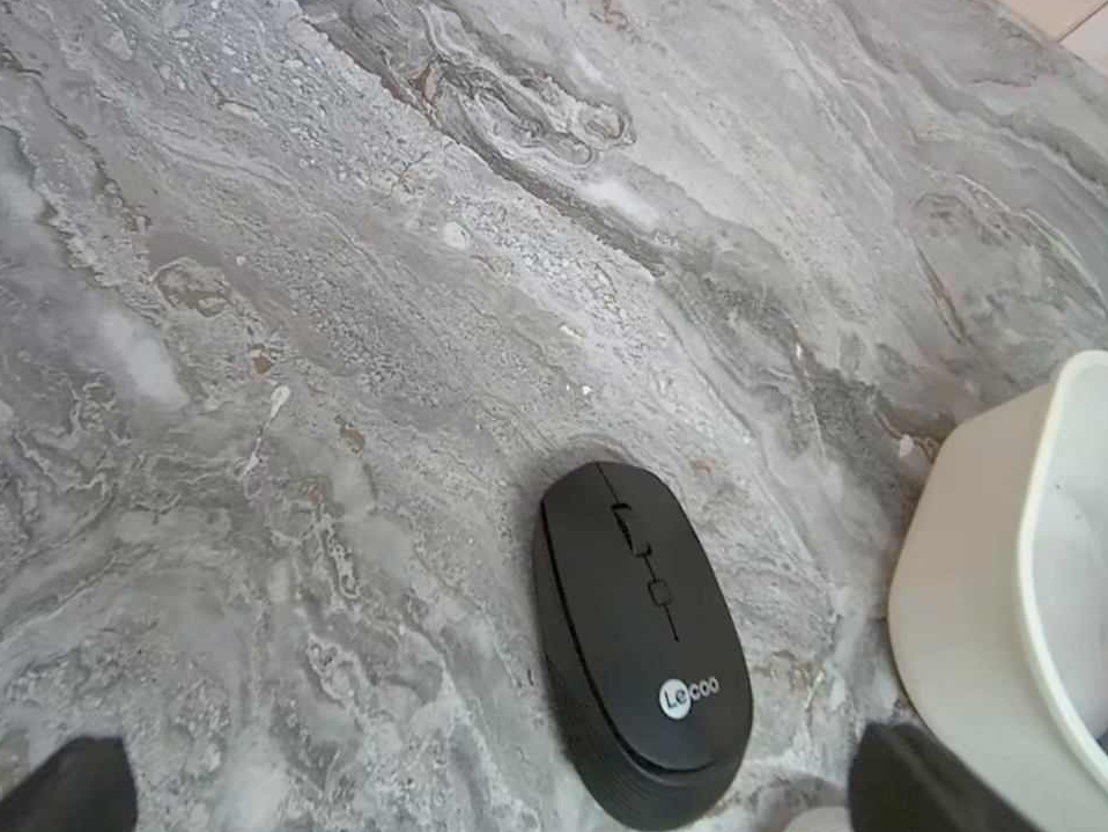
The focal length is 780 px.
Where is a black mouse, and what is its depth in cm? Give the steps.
Location: (645, 668)
Endpoints: (546, 670), (730, 617)
Size in pixels = √((730 - 546)² + (670 - 617)²) = 191 px
Real size ≈ 5.6 cm
Distance = focal length · real size / size in pixels = 780 · 5.6 / 191 = 22.9 cm
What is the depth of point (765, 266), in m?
0.33
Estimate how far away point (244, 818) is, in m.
0.18
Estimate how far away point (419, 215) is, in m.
0.27
